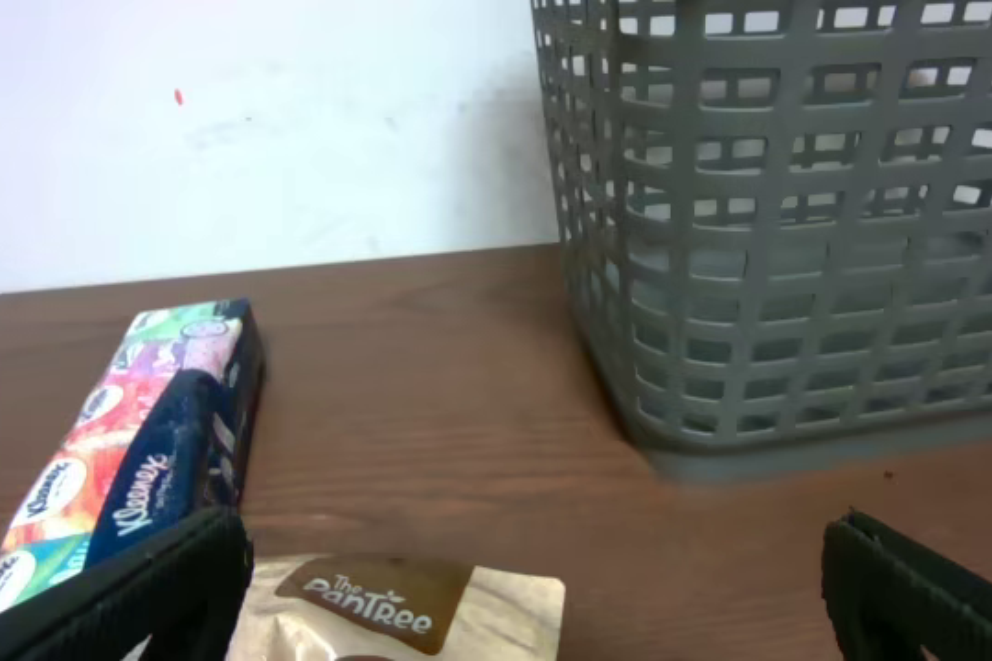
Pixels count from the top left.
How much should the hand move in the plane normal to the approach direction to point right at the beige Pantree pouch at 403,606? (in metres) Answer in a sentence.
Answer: To center the beige Pantree pouch at 403,606 on the tool axis, the gripper moves 0.05 metres left and 0.13 metres down.
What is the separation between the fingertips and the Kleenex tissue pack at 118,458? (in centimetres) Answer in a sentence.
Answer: Measured from the fingertips, the Kleenex tissue pack at 118,458 is 27 centimetres away.
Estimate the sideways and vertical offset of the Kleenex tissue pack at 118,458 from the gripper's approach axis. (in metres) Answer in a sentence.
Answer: To line the gripper up with the Kleenex tissue pack at 118,458 in its own frame, it should move 0.19 metres left and 0.10 metres down.
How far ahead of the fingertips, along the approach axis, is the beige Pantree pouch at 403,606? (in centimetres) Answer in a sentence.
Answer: The approach-axis offset between the TCP and the beige Pantree pouch at 403,606 is 10 centimetres.
